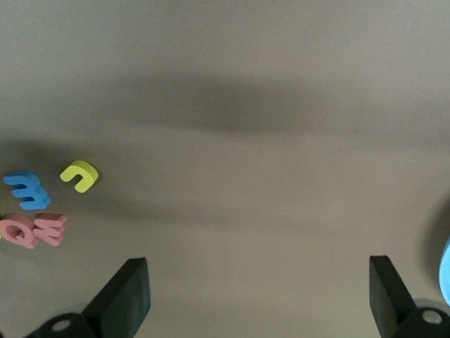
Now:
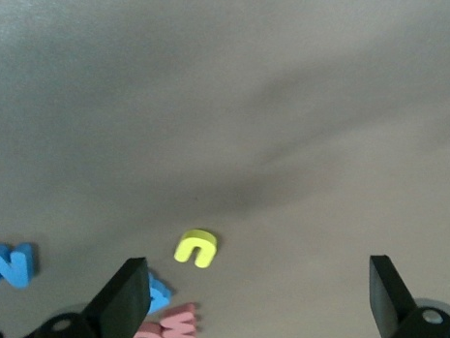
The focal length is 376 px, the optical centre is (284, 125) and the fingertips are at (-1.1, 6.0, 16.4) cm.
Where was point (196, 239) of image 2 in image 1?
[81, 169]
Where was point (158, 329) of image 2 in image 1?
[31, 225]
